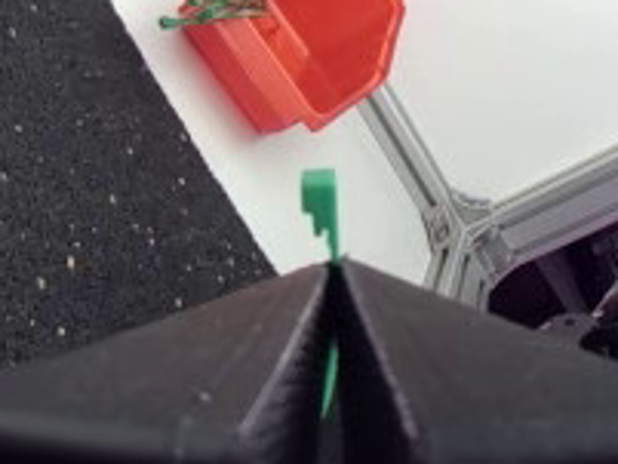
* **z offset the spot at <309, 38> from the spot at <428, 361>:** 65.9 centimeters
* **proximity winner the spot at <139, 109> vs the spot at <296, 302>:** the spot at <296, 302>
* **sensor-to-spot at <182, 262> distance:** 43.9 centimeters
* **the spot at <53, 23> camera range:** 41.1 centimeters
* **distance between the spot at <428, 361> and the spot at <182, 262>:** 38.7 centimeters
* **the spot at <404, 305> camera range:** 8.6 centimeters
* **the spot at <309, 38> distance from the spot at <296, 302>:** 66.9 centimeters
